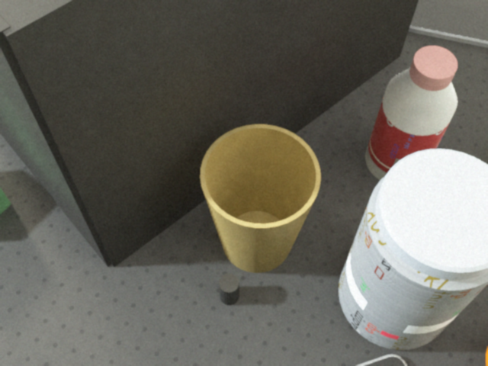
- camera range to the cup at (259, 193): 48.6 centimeters.
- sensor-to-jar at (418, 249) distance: 33.1 centimeters.
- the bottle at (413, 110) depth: 44.3 centimeters.
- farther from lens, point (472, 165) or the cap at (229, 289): The cap at (229, 289).
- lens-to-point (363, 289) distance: 40.1 centimeters.
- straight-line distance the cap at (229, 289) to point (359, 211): 13.5 centimeters.
